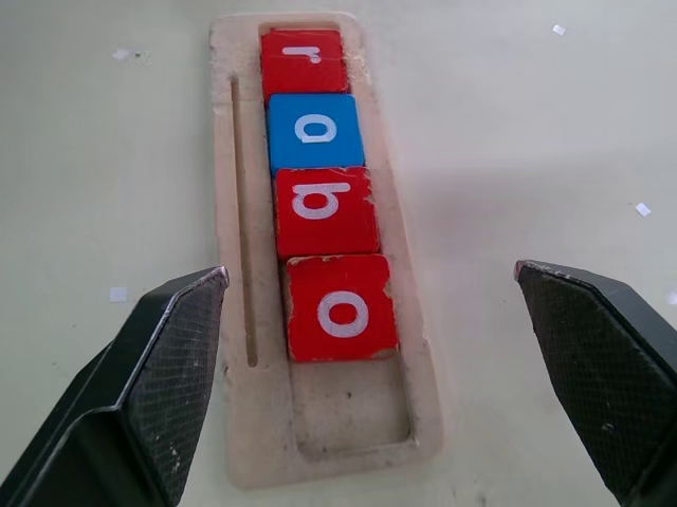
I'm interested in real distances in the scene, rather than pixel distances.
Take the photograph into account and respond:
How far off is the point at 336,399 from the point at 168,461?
0.190 feet

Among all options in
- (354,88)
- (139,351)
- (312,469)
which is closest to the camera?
(139,351)

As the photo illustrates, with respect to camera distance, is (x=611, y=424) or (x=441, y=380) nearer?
(x=611, y=424)

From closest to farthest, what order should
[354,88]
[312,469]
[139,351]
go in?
[139,351]
[312,469]
[354,88]

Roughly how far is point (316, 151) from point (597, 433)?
0.360 ft

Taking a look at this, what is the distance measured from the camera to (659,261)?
0.460ft

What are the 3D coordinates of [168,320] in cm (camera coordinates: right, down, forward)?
(-2.7, 1.1, 6.9)

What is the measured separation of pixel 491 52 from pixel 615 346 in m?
0.148

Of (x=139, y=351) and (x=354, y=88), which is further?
(x=354, y=88)

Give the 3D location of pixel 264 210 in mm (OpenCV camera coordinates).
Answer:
(-22, -14, 136)

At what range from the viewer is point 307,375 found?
117 millimetres

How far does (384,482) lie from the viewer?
0.111 m

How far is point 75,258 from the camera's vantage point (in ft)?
0.425

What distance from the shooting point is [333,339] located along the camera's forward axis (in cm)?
11.9

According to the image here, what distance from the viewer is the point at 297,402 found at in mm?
115

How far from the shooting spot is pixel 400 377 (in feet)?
0.389

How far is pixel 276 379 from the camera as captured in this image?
116mm

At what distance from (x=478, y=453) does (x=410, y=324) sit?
0.039 metres

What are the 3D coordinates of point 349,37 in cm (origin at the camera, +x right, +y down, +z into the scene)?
(0.7, -8.8, 16.8)

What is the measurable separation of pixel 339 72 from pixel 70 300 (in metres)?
0.120

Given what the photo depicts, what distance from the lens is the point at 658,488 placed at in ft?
0.201

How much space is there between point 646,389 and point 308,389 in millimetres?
79
